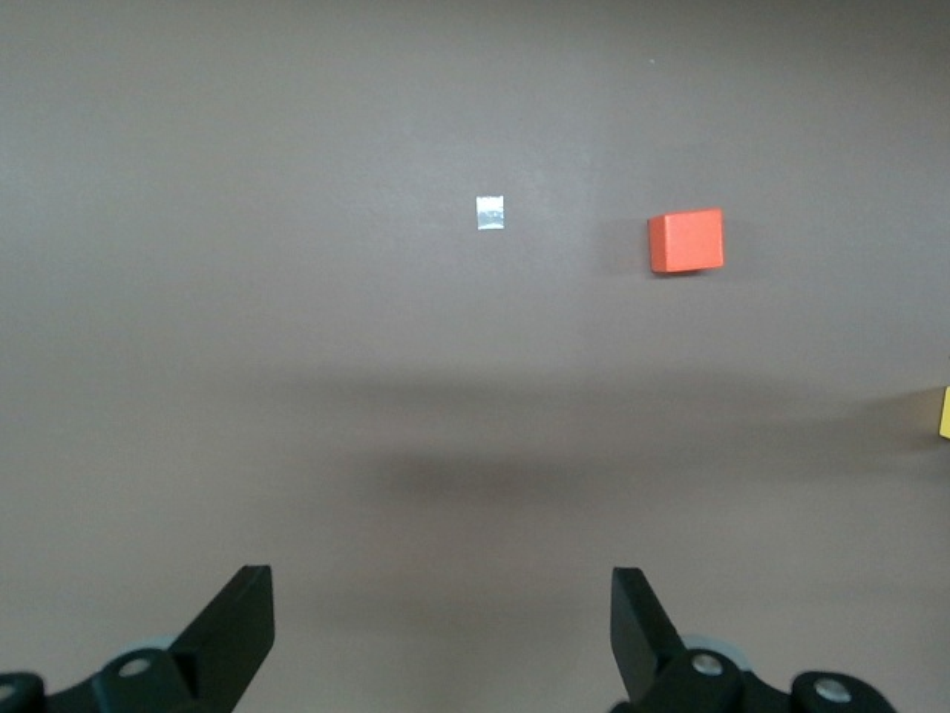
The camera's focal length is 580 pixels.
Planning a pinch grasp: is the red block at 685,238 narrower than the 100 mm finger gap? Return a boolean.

True

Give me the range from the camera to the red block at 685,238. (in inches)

19.3

